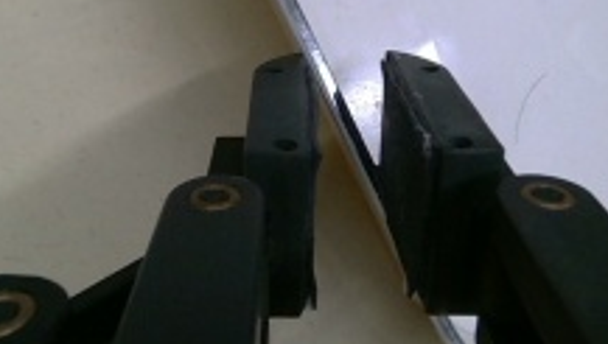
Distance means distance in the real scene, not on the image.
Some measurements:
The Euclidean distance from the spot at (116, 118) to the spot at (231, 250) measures 0.059 meters.
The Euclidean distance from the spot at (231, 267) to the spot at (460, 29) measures 0.089 meters.
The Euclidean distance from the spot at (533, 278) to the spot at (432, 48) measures 0.074 meters.
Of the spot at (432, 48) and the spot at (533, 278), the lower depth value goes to the spot at (533, 278).
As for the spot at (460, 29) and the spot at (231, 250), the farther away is the spot at (460, 29).
